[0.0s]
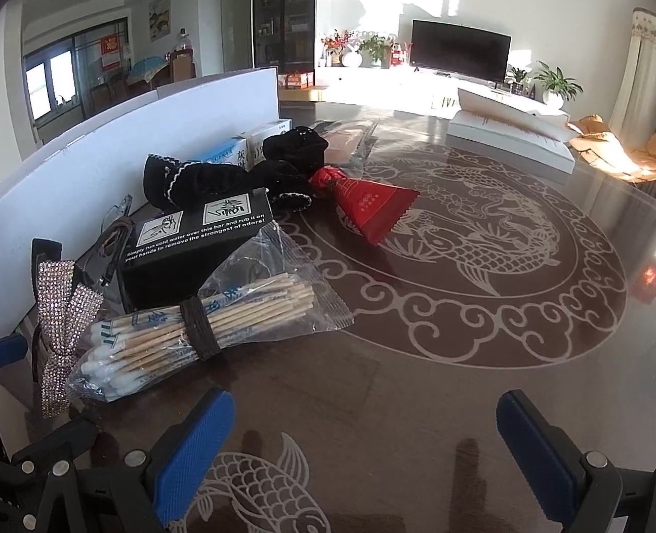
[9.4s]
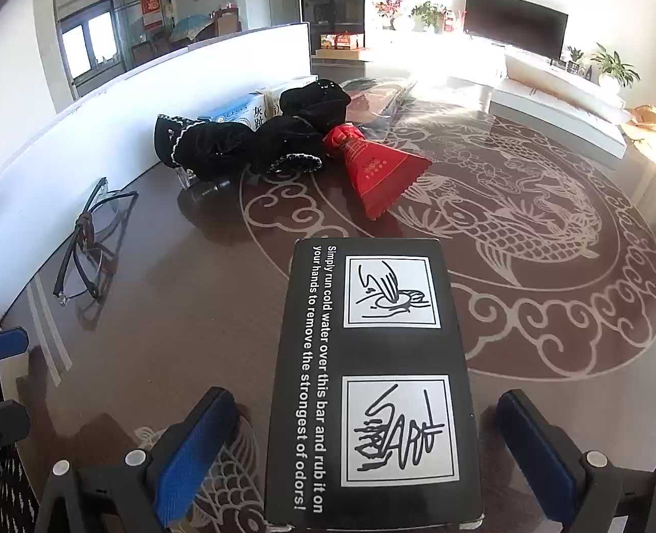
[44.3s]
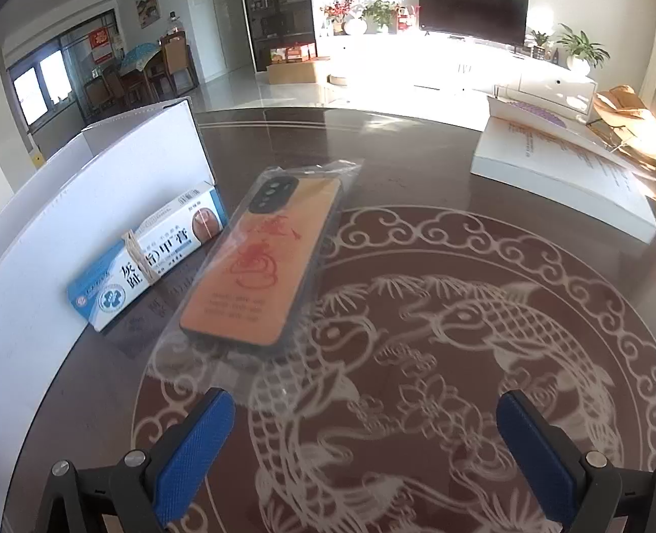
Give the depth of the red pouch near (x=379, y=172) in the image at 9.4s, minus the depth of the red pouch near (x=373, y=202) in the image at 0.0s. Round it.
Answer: -3 centimetres
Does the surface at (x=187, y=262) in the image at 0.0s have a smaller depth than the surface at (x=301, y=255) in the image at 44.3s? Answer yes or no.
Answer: Yes
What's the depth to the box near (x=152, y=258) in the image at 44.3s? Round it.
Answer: 21 centimetres
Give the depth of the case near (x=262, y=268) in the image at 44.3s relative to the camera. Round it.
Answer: 20 centimetres
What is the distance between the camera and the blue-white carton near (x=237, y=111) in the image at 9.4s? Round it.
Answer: 24 centimetres
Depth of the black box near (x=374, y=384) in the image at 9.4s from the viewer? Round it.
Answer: 8 centimetres
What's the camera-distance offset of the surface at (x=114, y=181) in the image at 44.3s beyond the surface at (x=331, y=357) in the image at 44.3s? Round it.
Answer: 4 centimetres
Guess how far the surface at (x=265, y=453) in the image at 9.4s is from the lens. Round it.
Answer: 10 centimetres
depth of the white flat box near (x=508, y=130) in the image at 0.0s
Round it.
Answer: 40 centimetres
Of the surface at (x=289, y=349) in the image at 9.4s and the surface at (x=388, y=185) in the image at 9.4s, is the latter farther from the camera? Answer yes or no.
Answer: Yes
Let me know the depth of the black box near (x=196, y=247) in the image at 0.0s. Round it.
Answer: 16 centimetres
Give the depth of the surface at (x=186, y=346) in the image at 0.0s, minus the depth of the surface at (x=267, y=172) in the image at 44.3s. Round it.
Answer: -16 centimetres
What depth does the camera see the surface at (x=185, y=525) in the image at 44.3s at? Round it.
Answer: 11 centimetres
